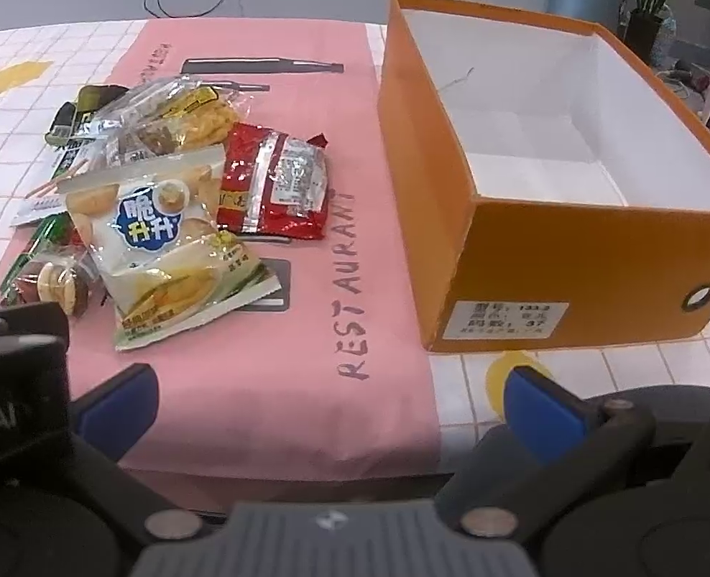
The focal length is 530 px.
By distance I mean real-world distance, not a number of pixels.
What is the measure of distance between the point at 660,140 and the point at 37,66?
25.82 inches

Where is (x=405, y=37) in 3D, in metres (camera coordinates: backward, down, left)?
(-0.363, -0.182, -0.038)

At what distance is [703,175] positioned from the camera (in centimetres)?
31.9

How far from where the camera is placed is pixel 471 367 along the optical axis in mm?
309

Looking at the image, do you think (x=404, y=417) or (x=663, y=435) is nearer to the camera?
(x=663, y=435)

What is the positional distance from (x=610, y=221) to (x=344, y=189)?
0.708ft

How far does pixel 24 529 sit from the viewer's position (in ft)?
0.176

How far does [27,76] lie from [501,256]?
1.831 ft

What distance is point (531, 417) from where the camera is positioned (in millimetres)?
116

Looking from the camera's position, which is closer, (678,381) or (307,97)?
(678,381)

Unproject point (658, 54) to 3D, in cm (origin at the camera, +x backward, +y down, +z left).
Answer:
(-170.7, -87.0, -118.7)

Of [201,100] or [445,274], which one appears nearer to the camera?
[445,274]

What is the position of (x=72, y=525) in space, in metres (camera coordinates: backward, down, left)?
(-0.056, 0.030, 0.034)

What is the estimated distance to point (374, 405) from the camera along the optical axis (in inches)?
11.32

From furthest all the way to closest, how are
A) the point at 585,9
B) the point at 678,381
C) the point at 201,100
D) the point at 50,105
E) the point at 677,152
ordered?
1. the point at 585,9
2. the point at 50,105
3. the point at 201,100
4. the point at 677,152
5. the point at 678,381

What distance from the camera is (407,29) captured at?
1.174 feet

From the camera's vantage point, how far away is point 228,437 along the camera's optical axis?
268mm

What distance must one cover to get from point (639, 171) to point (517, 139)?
0.125 meters

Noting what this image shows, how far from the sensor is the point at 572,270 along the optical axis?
26.5cm

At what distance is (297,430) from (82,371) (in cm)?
12.8

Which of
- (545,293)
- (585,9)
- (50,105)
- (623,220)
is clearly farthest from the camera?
(585,9)

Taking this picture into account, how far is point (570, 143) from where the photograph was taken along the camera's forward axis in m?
0.485

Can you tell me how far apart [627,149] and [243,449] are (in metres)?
0.387
